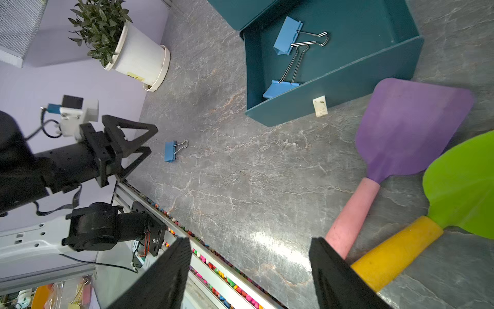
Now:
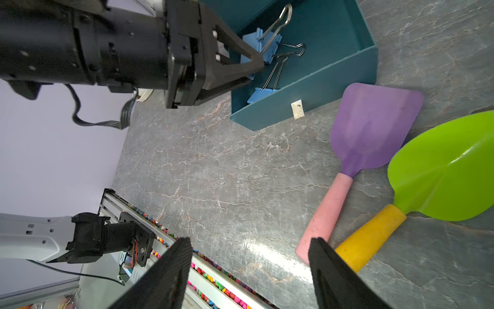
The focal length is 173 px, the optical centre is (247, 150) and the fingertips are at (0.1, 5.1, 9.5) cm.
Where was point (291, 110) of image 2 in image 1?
[312, 107]
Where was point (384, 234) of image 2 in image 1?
[416, 248]
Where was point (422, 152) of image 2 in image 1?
[467, 161]
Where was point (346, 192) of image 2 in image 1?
[372, 200]
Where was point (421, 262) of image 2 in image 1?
[457, 281]
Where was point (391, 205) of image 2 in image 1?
[426, 217]
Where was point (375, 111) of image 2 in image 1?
[411, 111]
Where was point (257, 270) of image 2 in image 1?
[270, 271]
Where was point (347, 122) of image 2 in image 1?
[376, 122]
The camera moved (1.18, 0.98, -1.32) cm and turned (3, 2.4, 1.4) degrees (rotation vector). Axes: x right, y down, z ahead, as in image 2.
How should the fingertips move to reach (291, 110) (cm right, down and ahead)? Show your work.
Same point in image 1: (312, 107)
Lens distortion: small
Corrected for the turn = (312, 107) rotated by (-3, -2.4, -1.4) degrees = (302, 116)
Parallax in x = 302 - 291 = 11 px
Pixels from centre = 302 - 247 = 55 px
Depth = (focal length · move right - pixels from centre · move ahead) / parallax = (173 · 1.18 - 55 · (-1.32)) / 11 = (204.14 - (-72.6)) / 11 = 276.74 / 11 = 25.2 cm
Right of the camera ≈ 6.3 cm
Down from the camera ≈ -5.3 cm
From the fingertips = (right, down, depth) - fingertips = (6.3, -5.3, 25.2) - (0.1, 5.1, 9.5) = (6.2, -10.4, 15.7) cm
Would closing now pinch that exact spot? no
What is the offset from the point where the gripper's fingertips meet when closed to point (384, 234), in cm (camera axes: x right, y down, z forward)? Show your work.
Same point in image 1: (416, 248)
Lens distortion: small
Corrected for the turn = (416, 248) rotated by (-3, -2.4, -1.4) degrees = (410, 252)
Parallax in x = 410 - 384 = 26 px
Pixels from centre = 410 - 247 = 163 px
Depth = (focal length · move right - pixels from centre · move ahead) / parallax = (173 · 1.18 - 163 · (-1.32)) / 26 = (204.14 - (-215.16)) / 26 = 419.3 / 26 = 16.1 cm
Right of the camera ≈ 12.7 cm
Down from the camera ≈ 7.3 cm
From the fingertips = (right, down, depth) - fingertips = (12.7, 7.3, 16.1) - (0.1, 5.1, 9.5) = (12.6, 2.2, 6.6) cm
Would closing now pinch that exact spot? no
